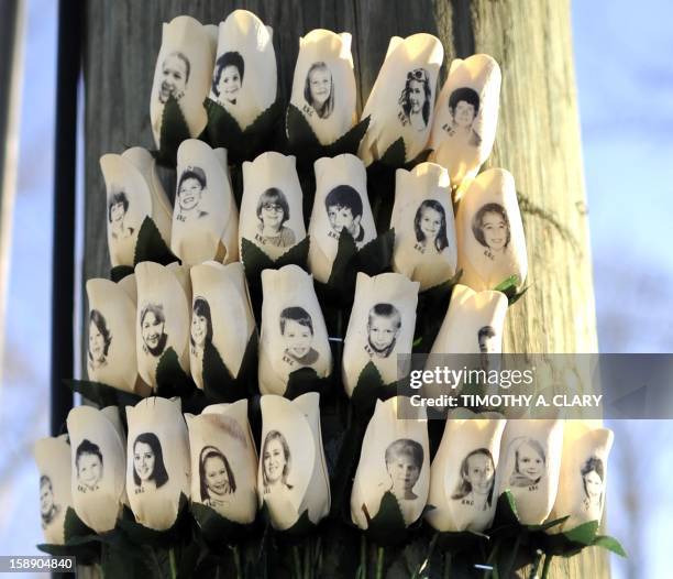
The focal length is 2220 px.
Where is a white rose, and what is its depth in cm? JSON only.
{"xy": [293, 460], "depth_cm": 103.1}
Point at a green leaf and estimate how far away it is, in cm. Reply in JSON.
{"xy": [172, 132], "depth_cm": 113.3}
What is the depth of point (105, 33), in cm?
123.1
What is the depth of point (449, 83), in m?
1.128
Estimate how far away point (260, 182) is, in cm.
108.7
